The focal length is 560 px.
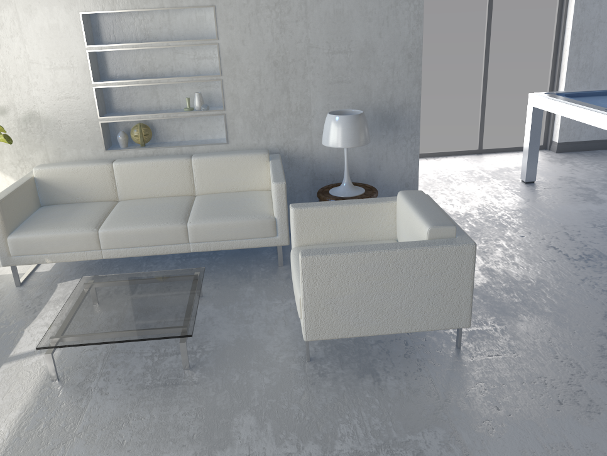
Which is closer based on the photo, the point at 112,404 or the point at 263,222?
the point at 112,404

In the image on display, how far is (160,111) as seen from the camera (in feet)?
14.0

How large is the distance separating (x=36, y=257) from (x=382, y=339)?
2292 mm

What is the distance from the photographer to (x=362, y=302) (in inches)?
101

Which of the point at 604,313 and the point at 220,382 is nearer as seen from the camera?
the point at 220,382

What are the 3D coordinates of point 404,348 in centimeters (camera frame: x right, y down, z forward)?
(51, 60, 280)

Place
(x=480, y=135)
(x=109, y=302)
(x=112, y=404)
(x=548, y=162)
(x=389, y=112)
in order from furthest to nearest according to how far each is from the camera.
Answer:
(x=480, y=135), (x=548, y=162), (x=389, y=112), (x=109, y=302), (x=112, y=404)

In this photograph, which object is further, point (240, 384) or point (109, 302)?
point (109, 302)

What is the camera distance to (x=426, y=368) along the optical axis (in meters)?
2.63

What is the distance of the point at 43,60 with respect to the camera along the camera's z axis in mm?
3950

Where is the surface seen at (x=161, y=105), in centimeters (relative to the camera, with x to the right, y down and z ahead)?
(-110, -95, 434)

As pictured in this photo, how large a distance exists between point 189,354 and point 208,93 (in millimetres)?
2267

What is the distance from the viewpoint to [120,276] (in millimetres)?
3295

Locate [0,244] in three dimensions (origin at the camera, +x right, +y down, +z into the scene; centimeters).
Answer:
(-194, 10, 354)

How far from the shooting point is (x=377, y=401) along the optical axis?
2.43 meters

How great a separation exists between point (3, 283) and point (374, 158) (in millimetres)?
2820

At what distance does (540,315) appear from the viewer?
3.03 metres

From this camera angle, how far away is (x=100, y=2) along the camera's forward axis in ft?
12.6

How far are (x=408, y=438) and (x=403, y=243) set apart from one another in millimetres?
827

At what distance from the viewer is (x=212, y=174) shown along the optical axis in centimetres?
410

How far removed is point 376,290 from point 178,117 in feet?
7.69

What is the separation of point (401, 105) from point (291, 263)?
1.91 metres

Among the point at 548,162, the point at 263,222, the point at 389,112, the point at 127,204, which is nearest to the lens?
the point at 263,222
